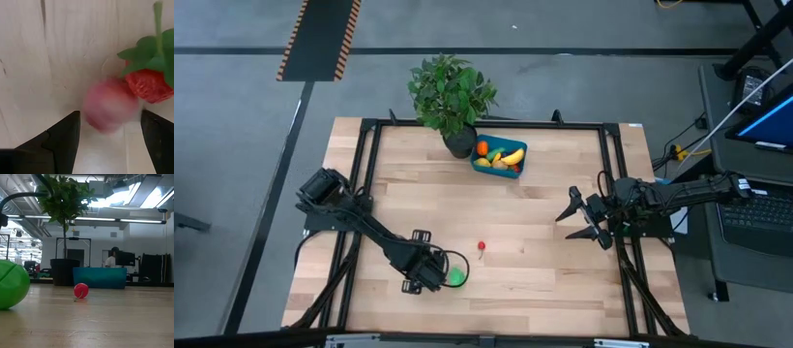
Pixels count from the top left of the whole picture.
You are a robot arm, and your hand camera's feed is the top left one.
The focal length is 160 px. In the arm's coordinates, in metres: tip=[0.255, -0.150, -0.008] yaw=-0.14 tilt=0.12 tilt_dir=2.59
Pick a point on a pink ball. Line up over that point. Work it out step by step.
Pink ball: pixel (109, 105)
Going straight down, the gripper lands at: (106, 117)
Gap right in the image ≈ 0.001 m
Gap up in the image ≈ 0.015 m
Image right, in the arm's axes = (cos(yaw), sin(yaw)) = (cos(-0.14), sin(-0.14)) = (0.990, -0.140)
Image up, in the arm's axes = (-sin(yaw), cos(yaw)) = (0.140, 0.990)
Move = gap right * image right + gap up * image up = 0.001 * (0.990, -0.140) + 0.015 * (0.140, 0.990) = (0.003, 0.015) m
New position = tip + move = (0.255, -0.150) + (0.003, 0.015) = (0.258, -0.135) m
Distance to move = sqrt(0.003^2 + 0.015^2) = 0.015 m
Lined up before moving (within 0.02 m)? 0.015 < 0.02, so yes
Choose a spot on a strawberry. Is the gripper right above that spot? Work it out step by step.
Strawberry: pixel (153, 78)
Going straight down, the gripper lands at: (106, 117)
Gap right in the image ≈ 0.021 m
Gap up in the image ≈ 0.034 m
Image right, in the arm's axes = (cos(yaw), sin(yaw)) = (cos(-0.14), sin(-0.14)) = (0.990, -0.140)
Image up, in the arm's axes = (-sin(yaw), cos(yaw)) = (0.140, 0.990)
Move = gap right * image right + gap up * image up = 0.021 * (0.990, -0.140) + 0.034 * (0.140, 0.990) = (0.026, 0.031) m
New position = tip + move = (0.255, -0.150) + (0.026, 0.031) = (0.281, -0.119) m
Distance to move = sqrt(0.026^2 + 0.031^2) = 0.040 m
Lined up (within 0.02 m)? 0.040 >= 0.02, so no
